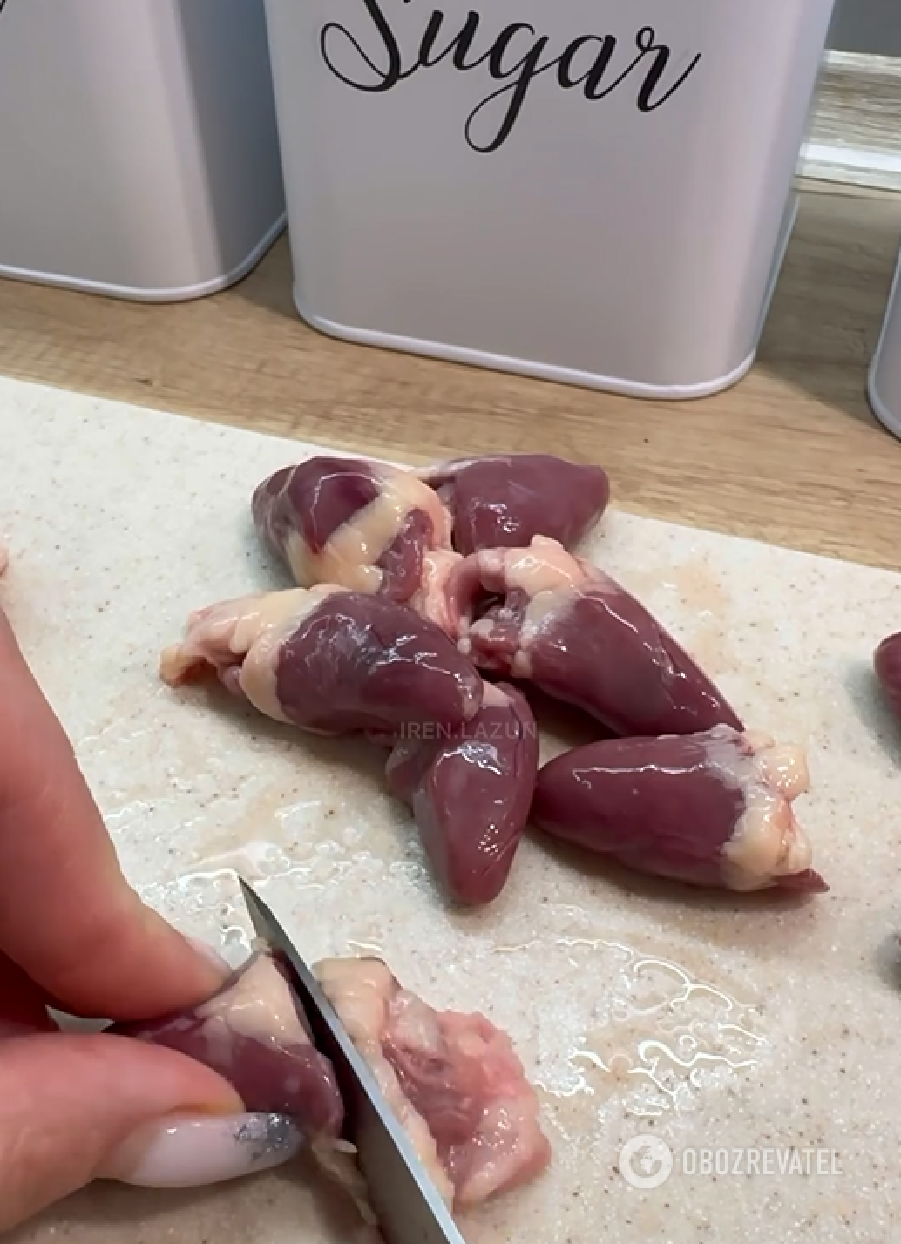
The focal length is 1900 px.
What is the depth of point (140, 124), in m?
0.30
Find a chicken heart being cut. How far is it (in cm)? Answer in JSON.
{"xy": [403, 1058], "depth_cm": 20.2}
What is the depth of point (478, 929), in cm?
22.1
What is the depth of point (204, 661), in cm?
24.4
